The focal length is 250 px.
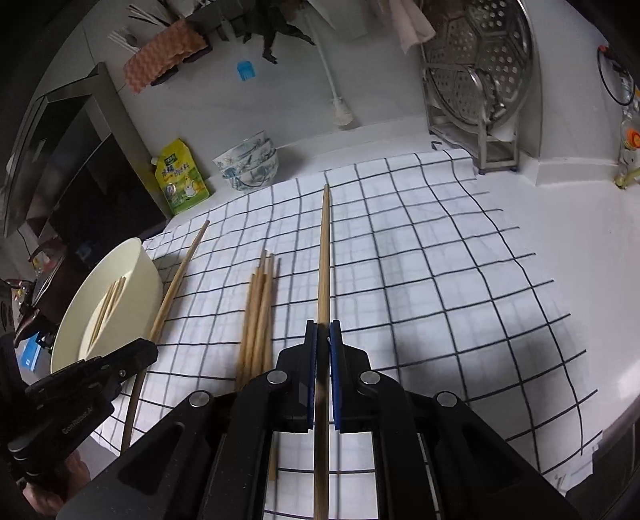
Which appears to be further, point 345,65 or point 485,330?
point 345,65

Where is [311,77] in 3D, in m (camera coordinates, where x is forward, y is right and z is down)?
(0.380, -0.021, -0.395)

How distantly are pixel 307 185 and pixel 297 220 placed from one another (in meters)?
0.069

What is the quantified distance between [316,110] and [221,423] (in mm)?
540

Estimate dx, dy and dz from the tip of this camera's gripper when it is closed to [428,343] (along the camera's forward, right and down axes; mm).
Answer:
(46, 83, 19)

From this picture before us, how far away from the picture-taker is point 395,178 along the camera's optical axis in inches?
12.87

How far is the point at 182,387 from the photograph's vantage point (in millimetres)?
209

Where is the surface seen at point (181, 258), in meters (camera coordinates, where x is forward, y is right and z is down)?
(0.382, -0.244, -0.025)

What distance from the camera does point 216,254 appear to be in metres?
0.351

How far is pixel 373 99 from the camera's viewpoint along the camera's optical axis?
41.4 cm

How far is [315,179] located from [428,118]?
31.3 centimetres

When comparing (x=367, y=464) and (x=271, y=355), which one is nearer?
(x=367, y=464)

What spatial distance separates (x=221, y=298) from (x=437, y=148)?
447mm

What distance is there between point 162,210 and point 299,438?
0.610m

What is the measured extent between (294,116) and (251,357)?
0.474 metres

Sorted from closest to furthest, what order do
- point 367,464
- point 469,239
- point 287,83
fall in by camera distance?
point 367,464 → point 469,239 → point 287,83

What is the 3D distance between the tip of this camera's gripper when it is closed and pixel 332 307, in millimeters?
99

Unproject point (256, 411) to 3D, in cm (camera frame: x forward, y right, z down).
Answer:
(6.1, -1.9, 4.0)

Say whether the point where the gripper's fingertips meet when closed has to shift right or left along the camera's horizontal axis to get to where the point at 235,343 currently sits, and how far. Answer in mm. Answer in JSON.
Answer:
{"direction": "left", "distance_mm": 88}

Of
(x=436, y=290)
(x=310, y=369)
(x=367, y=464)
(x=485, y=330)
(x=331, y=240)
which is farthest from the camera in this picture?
(x=331, y=240)

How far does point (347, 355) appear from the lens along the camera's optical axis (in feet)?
0.310

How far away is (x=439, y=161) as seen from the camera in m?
0.298

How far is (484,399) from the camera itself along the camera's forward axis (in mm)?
130

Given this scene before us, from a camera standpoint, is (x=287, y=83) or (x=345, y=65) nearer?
(x=345, y=65)

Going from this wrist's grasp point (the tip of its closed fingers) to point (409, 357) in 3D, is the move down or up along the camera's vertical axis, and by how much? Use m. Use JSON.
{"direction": "down", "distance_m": 0.028}

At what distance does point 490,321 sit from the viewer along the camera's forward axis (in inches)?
6.52

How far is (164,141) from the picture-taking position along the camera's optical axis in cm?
45.9
